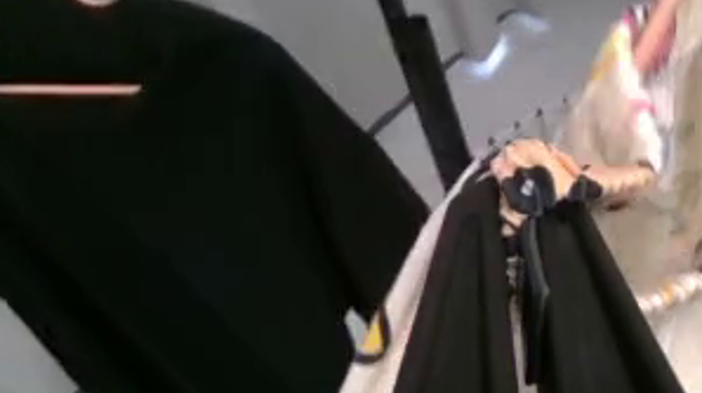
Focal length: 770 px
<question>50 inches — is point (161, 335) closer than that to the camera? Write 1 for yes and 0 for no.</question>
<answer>1</answer>
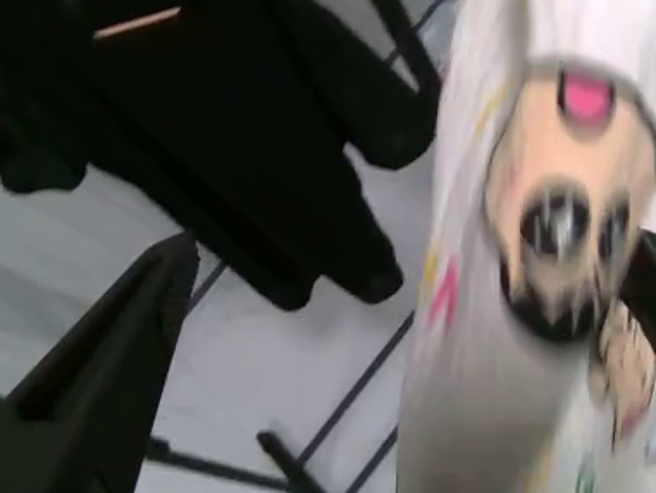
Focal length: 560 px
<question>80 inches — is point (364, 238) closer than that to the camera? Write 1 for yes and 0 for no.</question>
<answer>1</answer>
